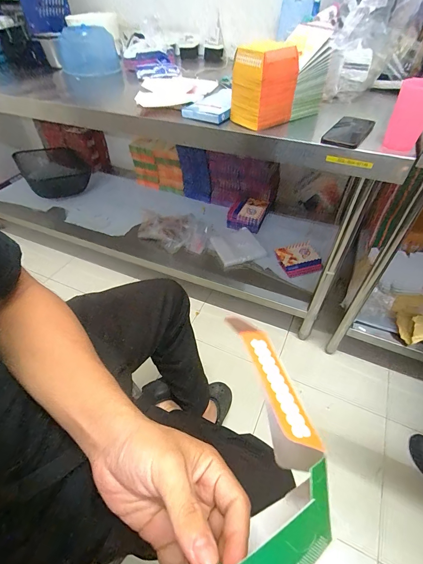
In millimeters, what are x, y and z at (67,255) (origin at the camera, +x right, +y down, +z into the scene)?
(-776, -142, 1527)

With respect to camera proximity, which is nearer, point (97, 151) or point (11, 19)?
point (11, 19)

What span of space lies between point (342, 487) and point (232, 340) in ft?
1.952

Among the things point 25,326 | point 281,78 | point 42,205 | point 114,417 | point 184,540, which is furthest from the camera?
point 42,205

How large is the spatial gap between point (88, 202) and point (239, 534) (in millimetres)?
1757

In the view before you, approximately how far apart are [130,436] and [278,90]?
2.547 feet

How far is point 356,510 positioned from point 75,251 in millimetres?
1583

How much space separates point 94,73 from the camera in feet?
3.736

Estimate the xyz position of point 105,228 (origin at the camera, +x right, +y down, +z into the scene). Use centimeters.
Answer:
(-55.6, -27.7, 148.6)

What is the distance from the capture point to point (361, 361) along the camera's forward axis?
115.7 cm

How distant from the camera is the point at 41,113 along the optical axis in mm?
900

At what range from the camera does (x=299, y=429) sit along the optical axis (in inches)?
8.03

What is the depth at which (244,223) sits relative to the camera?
142.2 cm

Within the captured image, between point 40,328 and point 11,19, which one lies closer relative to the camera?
point 40,328

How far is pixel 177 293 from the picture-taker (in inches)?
29.88

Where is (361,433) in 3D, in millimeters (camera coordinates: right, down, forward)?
(511, 516, 975)

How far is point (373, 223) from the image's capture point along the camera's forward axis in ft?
3.606

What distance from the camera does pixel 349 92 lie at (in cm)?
86.7

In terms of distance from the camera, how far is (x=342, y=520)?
0.809 metres

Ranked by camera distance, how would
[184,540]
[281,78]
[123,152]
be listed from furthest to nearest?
1. [123,152]
2. [281,78]
3. [184,540]

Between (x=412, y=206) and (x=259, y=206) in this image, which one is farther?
(x=259, y=206)

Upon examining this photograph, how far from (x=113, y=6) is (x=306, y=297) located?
154.4 cm

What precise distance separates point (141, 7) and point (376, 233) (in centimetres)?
137.7
